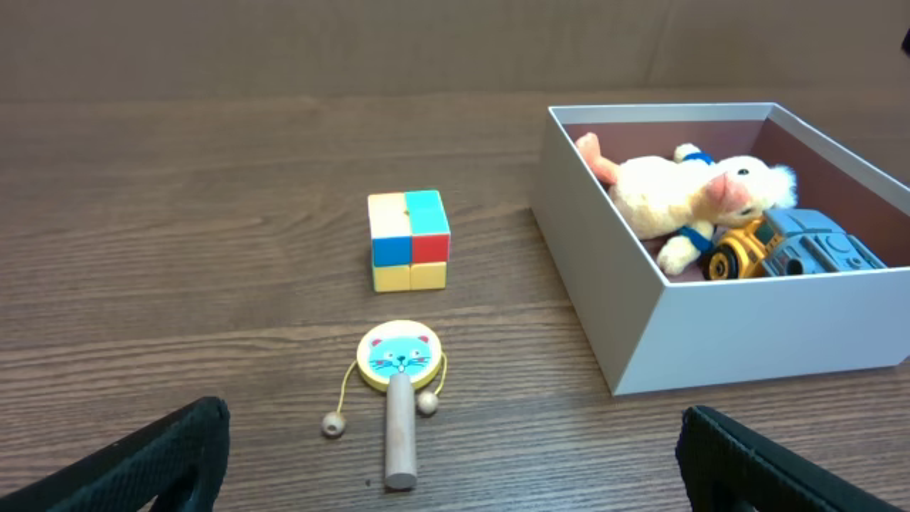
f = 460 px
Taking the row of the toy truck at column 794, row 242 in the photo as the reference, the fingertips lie below it.
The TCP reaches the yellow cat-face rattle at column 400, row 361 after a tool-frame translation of 3.1 cm left, 9.9 cm down and 14.2 cm forward.
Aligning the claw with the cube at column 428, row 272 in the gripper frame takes 1.8 cm left and 7.4 cm down.
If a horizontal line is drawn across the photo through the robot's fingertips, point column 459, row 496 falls below it.
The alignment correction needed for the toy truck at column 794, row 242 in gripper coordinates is 20.4 cm right and 4.0 cm down.
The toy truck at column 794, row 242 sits 27.5 cm from the gripper's fingertips.
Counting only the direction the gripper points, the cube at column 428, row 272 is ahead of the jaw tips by 20.5 cm.
